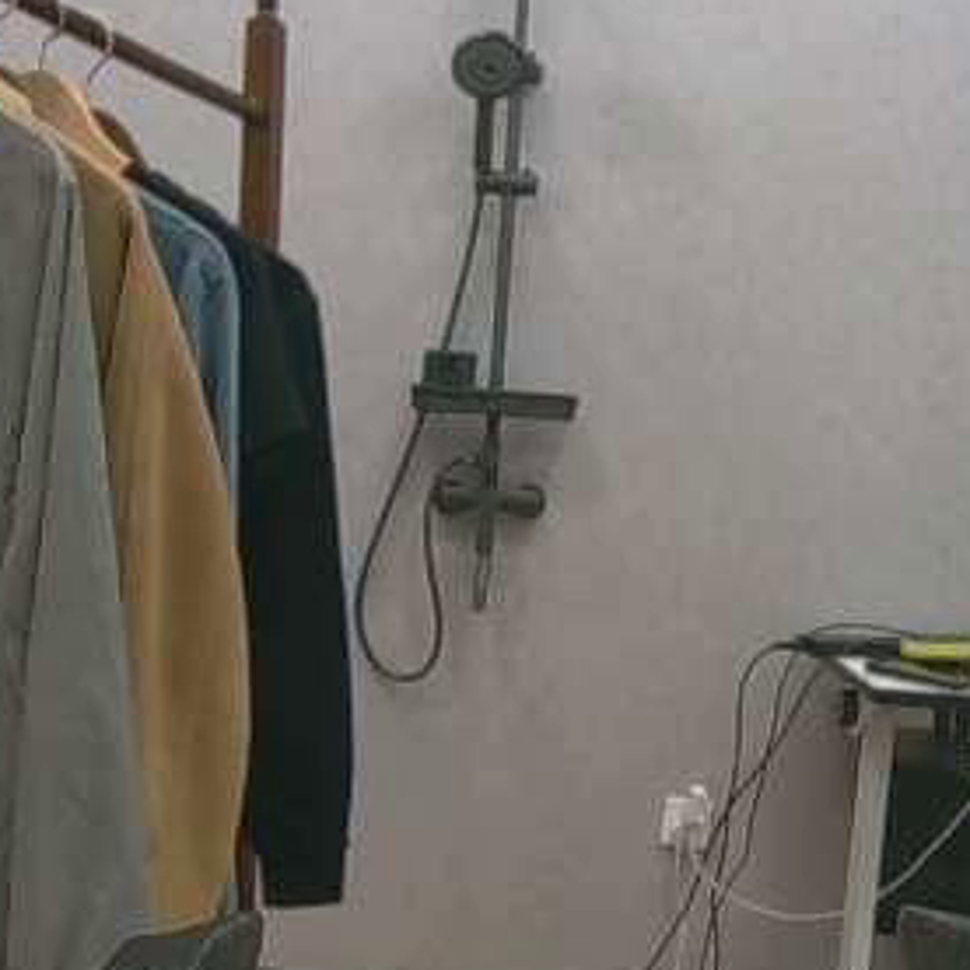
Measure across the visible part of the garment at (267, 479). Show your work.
Physical size ≈ 64.0 cm
Edge pixels: (228, 225), (334, 903)
Size in the image = √((334 - 228)² + (903 - 225)²) = 686 px
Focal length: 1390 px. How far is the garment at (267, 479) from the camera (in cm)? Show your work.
Distance from the camera = focal length × physical size / size in the image = 1390 × 64.0 / 686 = 129.7 cm
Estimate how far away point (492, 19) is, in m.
2.330
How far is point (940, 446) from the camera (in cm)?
241.4
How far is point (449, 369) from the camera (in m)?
2.296
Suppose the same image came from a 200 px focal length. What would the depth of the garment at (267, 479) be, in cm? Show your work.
Distance from the camera = focal length × physical size / size in the image = 200 × 64.0 / 686 = 18.7 cm
